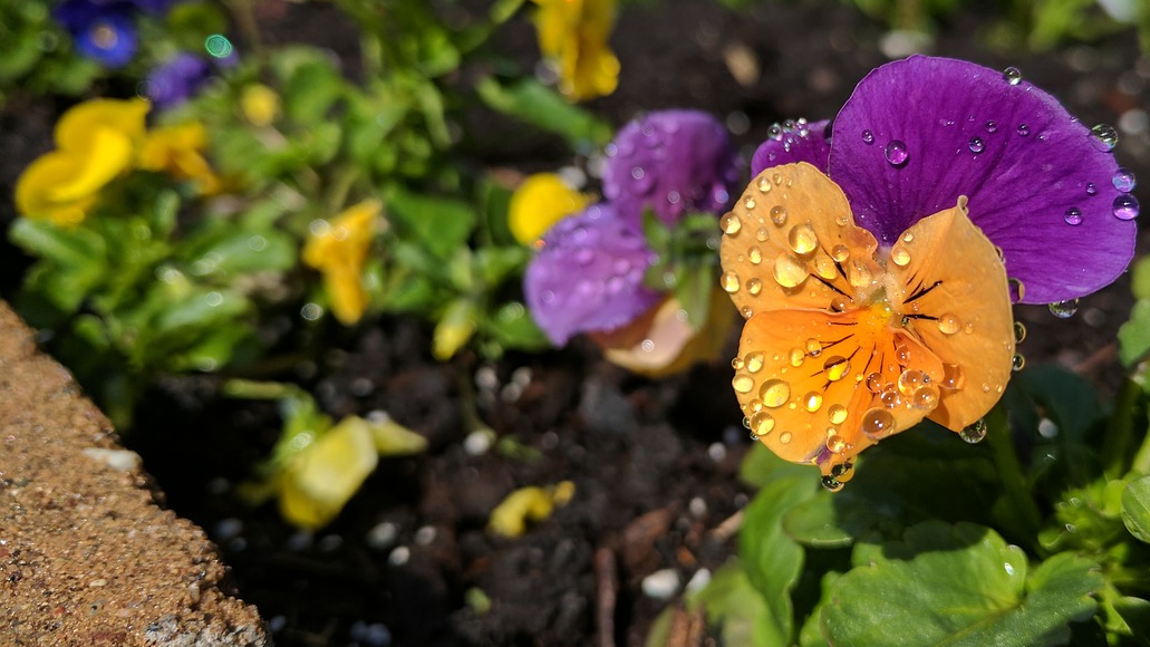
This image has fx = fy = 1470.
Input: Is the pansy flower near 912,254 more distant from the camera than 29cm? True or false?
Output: False
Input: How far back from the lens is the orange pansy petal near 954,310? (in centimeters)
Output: 16cm
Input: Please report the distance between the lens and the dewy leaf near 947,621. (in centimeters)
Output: 19cm
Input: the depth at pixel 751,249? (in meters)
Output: 0.17m
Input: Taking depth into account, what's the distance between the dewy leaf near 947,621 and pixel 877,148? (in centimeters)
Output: 6cm
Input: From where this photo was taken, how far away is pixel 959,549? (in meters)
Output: 0.20m
